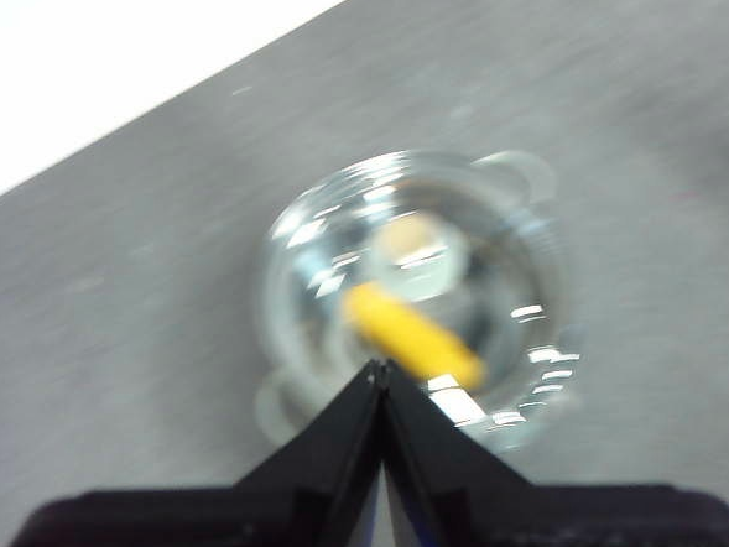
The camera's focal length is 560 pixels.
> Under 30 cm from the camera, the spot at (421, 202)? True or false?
false
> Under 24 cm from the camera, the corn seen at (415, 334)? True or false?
false
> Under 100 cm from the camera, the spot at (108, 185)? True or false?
true
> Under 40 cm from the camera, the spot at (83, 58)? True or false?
false
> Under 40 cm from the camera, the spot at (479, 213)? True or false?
false
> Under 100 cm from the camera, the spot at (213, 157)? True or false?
true
